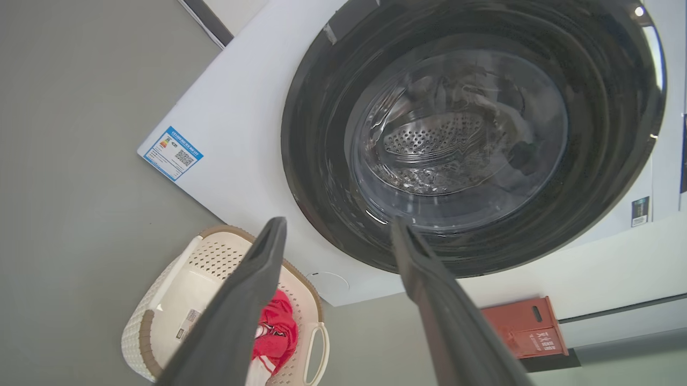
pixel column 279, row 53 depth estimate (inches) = 13
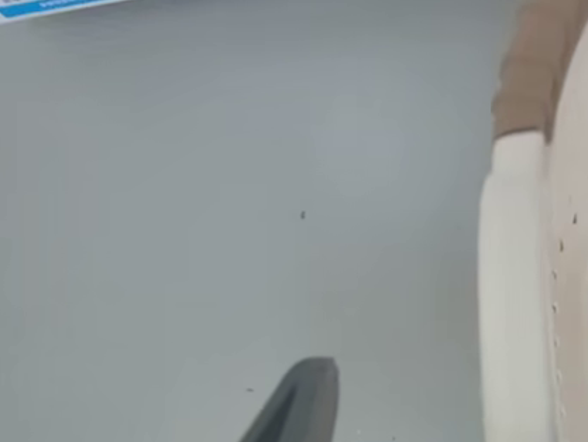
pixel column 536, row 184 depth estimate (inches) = 4
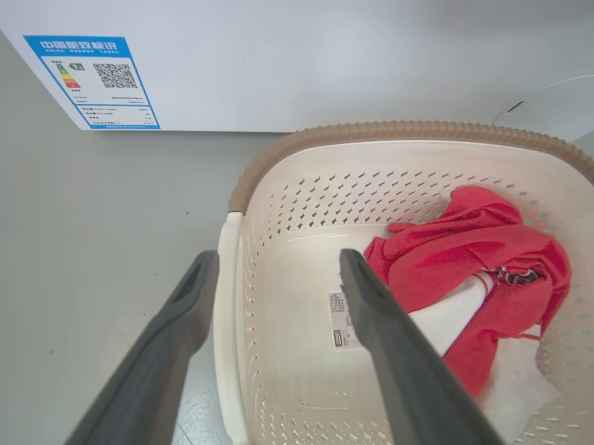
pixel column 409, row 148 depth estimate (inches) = 9
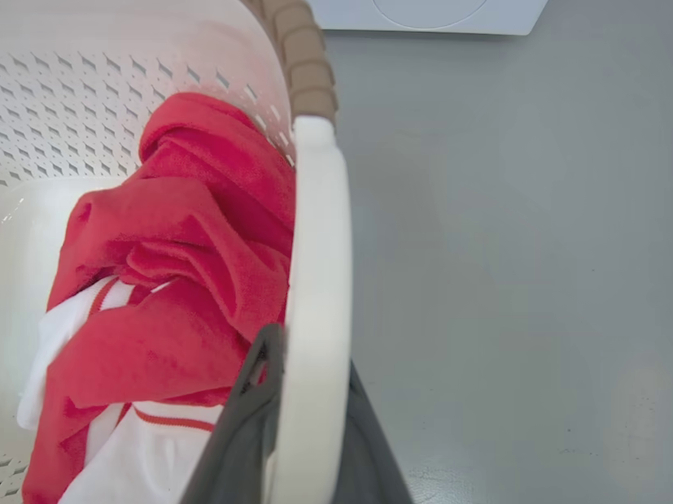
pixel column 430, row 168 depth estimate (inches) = 12
